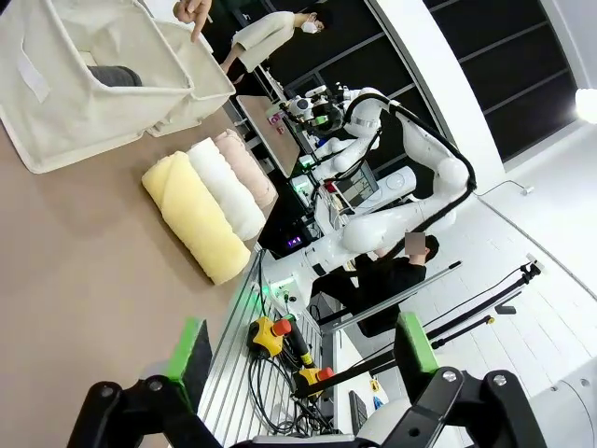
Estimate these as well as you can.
Q1. Tell me which of the spot at column 34, row 218 and the yellow towel at column 197, row 215 sits nearer to the lens.
A1. the spot at column 34, row 218

Q2. For this image, is the camera closer to the spot at column 384, row 236 or not, when compared with the dark grey towel at column 117, row 77?
A2. nope

Q3. Which is the more faraway one, the spot at column 90, row 281 or the spot at column 180, row 399?
A3. the spot at column 90, row 281

Q4. In this image, is the spot at column 203, row 205 over 14 inches away from the camera?
A4. yep

Q5. Looking at this photo, would you say the spot at column 444, row 93 is nearer to the camera than the spot at column 237, row 168?
A5. nope

Q6. Tell me the distance between the spot at column 34, row 218 and the yellow towel at column 197, row 215. A rough figure will do.
A6. 10 inches

